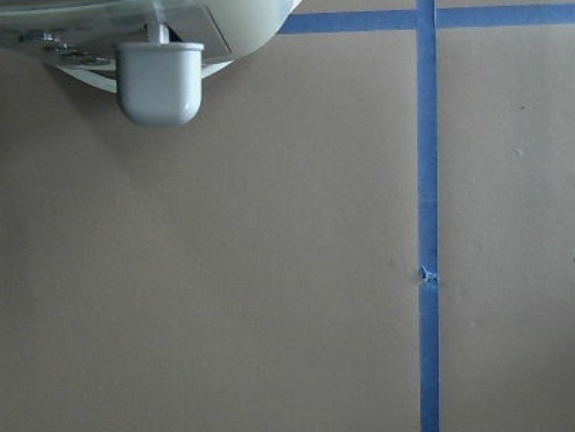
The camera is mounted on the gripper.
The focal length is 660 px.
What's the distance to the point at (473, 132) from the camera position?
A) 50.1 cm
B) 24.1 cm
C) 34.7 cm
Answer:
C)
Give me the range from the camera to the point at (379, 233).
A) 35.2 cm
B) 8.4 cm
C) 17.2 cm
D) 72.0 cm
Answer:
A)
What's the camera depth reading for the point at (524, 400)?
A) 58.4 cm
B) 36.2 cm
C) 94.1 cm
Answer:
B)
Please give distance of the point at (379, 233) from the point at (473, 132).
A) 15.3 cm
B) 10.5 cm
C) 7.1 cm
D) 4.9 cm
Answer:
C)
